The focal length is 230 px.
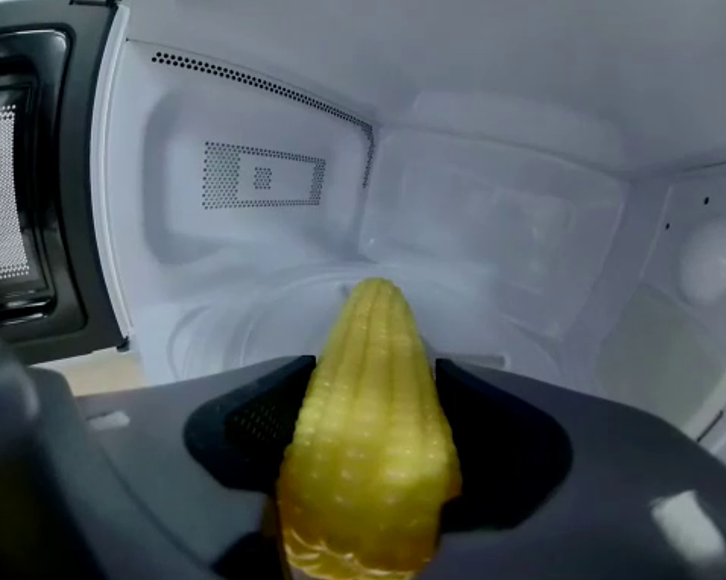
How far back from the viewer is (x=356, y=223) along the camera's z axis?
12.23 inches

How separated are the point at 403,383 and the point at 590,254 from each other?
0.211m

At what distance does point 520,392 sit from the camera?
0.058 m

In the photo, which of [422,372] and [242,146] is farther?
[242,146]

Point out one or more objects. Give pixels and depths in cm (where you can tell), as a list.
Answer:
- yellow corn cob (365, 430): 7.0 cm
- glass turntable (239, 316)

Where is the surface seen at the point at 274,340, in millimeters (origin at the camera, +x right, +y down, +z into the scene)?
(-61, 36, 157)

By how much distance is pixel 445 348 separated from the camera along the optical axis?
0.181m

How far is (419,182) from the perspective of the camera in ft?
0.826

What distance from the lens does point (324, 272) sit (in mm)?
255

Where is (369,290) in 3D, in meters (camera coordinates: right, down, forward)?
(0.004, 0.000, 0.124)

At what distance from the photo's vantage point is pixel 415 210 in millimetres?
271

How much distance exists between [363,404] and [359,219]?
270 mm

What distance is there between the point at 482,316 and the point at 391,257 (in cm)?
13.8

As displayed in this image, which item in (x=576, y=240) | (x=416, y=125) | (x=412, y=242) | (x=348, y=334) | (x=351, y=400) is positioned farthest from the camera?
(x=412, y=242)

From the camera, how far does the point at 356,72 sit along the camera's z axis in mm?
130

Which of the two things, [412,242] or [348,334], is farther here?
[412,242]

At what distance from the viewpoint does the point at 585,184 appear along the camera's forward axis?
0.452ft

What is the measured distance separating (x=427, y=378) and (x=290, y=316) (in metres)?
0.127
